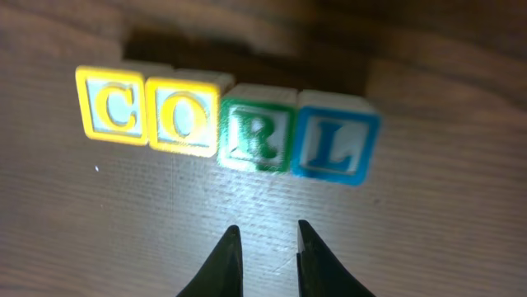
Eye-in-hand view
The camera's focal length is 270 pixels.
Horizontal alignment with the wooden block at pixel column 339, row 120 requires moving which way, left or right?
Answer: Right.
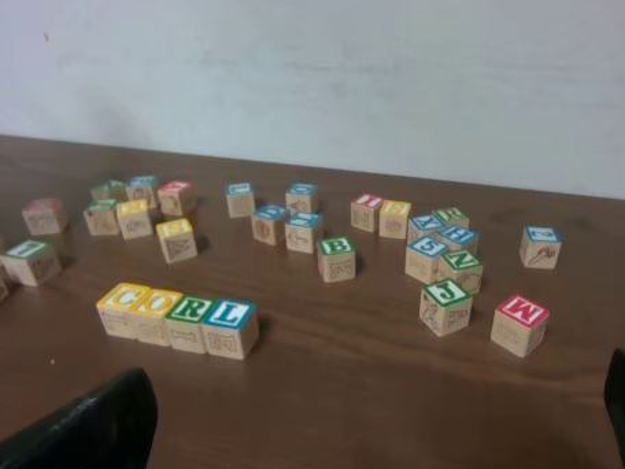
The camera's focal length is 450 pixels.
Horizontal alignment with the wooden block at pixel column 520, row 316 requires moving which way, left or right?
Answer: Right.
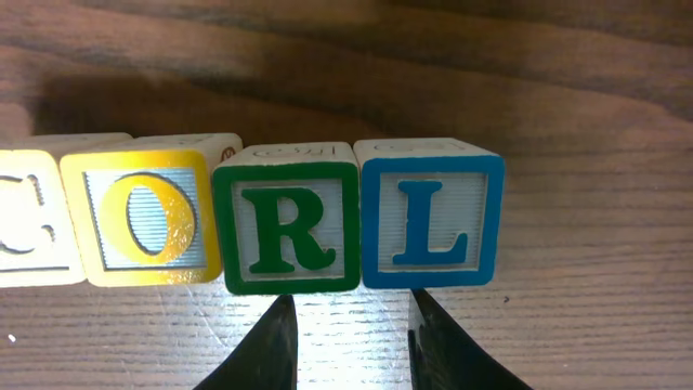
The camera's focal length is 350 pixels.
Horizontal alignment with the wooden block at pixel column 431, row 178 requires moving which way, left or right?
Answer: Right.
